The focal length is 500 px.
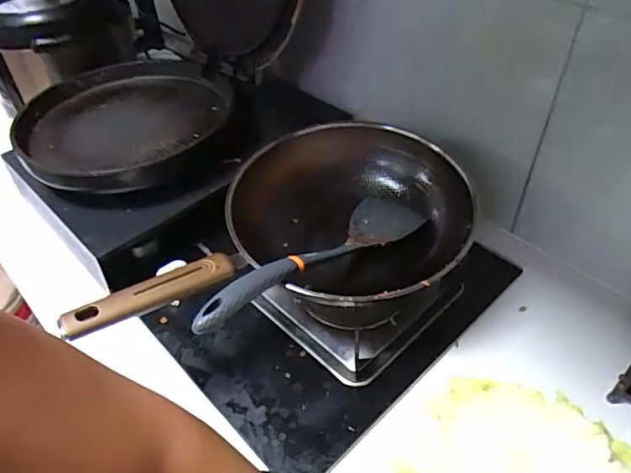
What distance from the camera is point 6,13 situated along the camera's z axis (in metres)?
0.852

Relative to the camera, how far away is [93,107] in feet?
2.683

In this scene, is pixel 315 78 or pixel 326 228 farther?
pixel 315 78

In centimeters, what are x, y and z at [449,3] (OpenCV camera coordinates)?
(18.3, -31.8, 67.7)

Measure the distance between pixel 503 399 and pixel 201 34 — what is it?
2.390 feet

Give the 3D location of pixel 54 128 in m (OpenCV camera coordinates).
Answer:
(-0.413, -0.171, 0.791)

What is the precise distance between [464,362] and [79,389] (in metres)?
0.482

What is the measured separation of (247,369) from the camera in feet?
2.031

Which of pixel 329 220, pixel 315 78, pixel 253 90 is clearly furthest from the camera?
pixel 315 78

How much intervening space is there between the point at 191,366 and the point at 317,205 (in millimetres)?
268

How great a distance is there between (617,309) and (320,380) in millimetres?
408

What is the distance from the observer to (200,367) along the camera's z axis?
62.8 centimetres

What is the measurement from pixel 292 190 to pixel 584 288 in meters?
0.429

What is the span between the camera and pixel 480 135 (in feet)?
2.971

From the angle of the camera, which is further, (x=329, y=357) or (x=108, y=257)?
(x=108, y=257)

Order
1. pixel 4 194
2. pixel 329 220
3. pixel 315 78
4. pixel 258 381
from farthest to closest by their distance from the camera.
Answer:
pixel 4 194 → pixel 315 78 → pixel 329 220 → pixel 258 381

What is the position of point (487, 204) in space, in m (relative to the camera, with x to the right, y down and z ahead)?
(0.262, -0.049, 0.757)

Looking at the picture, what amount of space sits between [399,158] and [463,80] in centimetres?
22.9

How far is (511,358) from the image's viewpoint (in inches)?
25.38

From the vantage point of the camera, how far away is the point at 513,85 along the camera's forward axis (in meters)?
0.802

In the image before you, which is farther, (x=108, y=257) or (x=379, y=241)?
(x=108, y=257)

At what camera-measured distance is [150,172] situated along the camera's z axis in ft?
2.396

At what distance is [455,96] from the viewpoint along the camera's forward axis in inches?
33.75
